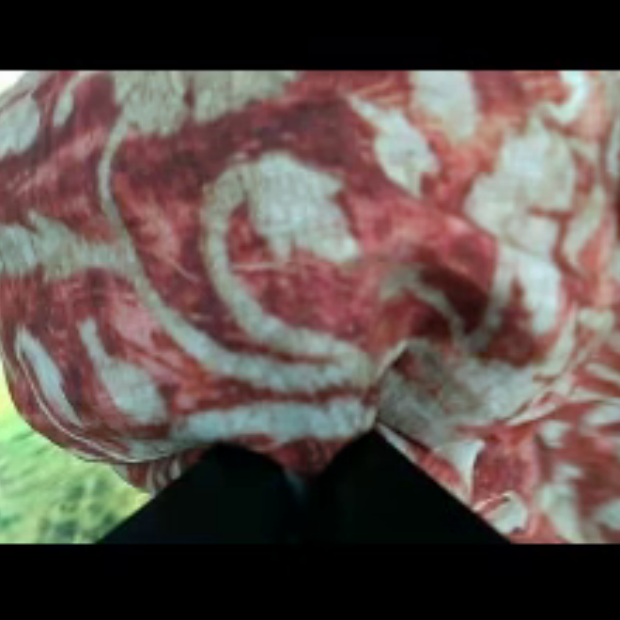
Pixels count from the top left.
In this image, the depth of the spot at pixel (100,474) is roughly 0.309 m.
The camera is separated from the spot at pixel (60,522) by 0.313 m.
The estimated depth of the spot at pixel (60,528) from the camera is 0.314 m.
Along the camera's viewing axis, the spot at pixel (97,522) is 0.312 m out.
